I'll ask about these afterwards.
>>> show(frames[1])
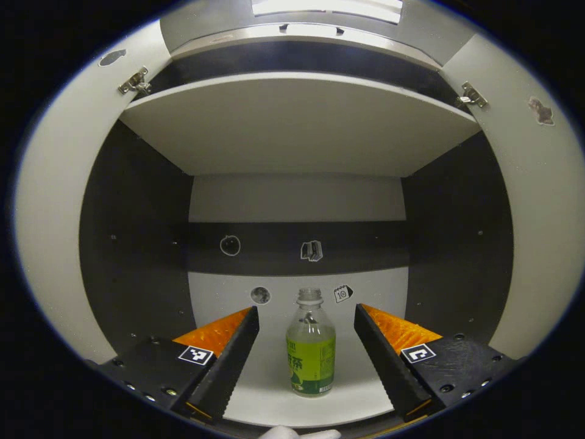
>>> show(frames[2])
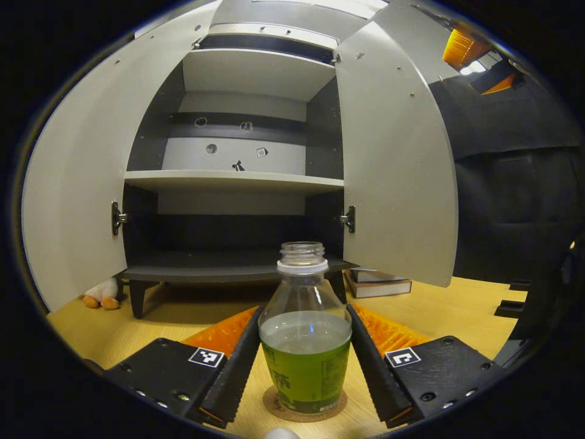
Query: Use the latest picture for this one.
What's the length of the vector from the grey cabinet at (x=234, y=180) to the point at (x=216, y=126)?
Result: Roughly 39.4 cm in a straight line.
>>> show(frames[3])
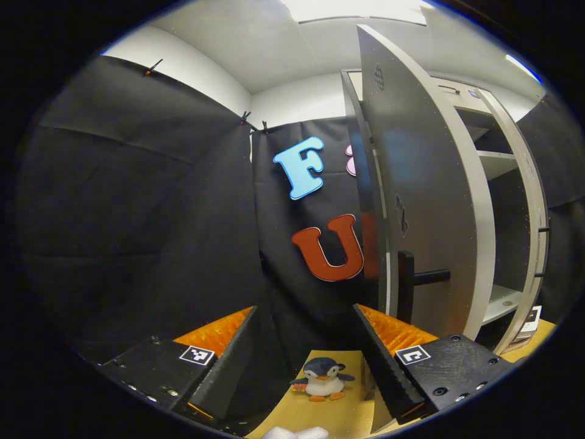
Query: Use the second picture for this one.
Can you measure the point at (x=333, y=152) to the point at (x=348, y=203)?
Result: Best guess: 19.3 cm.
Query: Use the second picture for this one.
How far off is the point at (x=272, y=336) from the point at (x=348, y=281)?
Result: That's roughly 54.4 cm.
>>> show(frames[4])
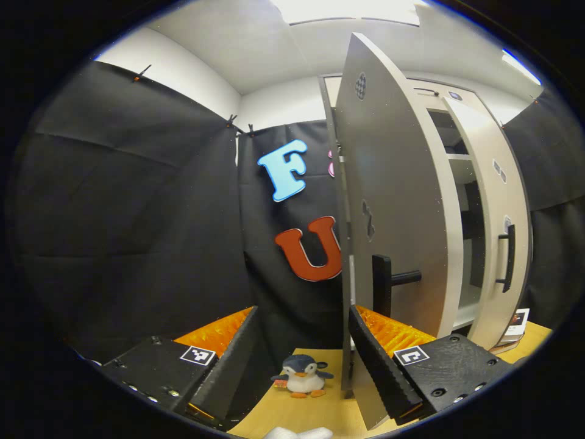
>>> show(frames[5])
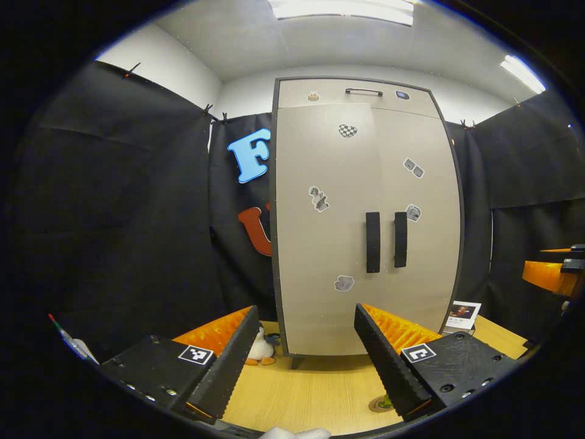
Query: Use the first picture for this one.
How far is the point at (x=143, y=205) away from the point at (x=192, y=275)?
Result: I get 21.5 cm.
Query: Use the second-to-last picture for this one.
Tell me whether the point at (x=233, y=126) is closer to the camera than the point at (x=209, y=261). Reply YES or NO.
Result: NO.
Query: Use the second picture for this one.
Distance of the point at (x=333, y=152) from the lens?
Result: Roughly 52.5 cm from the viewpoint.
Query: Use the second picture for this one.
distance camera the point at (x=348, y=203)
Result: 44.3 cm or so.
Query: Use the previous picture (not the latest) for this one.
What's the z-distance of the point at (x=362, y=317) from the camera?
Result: Close to 11.9 cm.
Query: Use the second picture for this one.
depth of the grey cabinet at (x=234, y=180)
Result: The depth is 37.2 cm.
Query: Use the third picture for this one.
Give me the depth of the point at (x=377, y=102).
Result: Approximately 27.8 cm.
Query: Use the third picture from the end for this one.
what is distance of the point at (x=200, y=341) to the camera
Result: I'd say 8.2 cm.
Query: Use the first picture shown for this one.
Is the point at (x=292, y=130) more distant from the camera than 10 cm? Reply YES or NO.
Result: YES.
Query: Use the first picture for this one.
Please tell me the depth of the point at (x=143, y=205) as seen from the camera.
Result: 24.1 cm.
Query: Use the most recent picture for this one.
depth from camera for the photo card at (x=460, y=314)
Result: Looks like 50.3 cm.
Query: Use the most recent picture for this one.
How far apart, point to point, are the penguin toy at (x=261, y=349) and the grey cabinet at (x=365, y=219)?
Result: They're about 72.4 cm apart.
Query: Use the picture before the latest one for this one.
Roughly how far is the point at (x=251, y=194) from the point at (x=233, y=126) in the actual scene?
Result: About 48.6 cm.
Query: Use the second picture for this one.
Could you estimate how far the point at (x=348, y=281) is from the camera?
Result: Looks like 58.7 cm.
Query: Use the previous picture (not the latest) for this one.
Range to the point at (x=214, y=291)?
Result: Maybe 82.6 cm.
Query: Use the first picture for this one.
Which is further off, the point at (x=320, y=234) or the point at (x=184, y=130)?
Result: The point at (x=320, y=234) is more distant.
